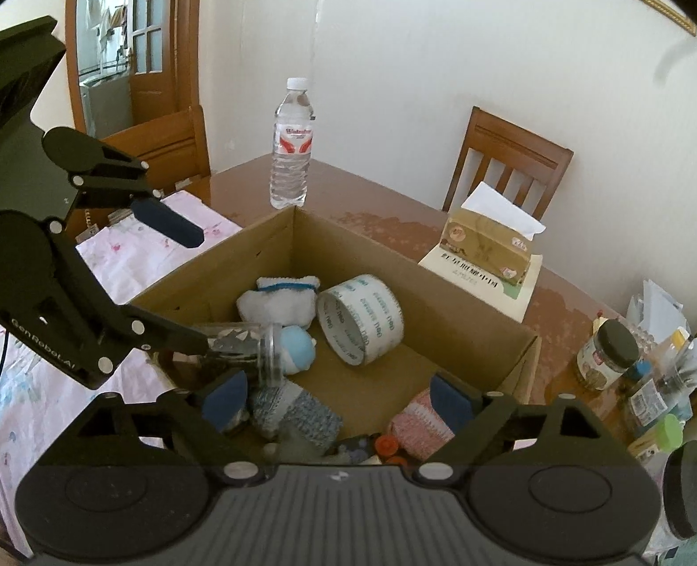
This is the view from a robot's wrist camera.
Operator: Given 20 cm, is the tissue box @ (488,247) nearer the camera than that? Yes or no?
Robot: No
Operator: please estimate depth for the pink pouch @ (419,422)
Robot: 26.3 cm
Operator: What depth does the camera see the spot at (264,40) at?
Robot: 129.5 cm
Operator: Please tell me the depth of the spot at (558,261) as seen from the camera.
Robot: 108.2 cm
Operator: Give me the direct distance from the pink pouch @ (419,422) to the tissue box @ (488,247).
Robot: 27.5 cm
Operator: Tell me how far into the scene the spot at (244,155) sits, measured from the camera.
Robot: 181.2 cm
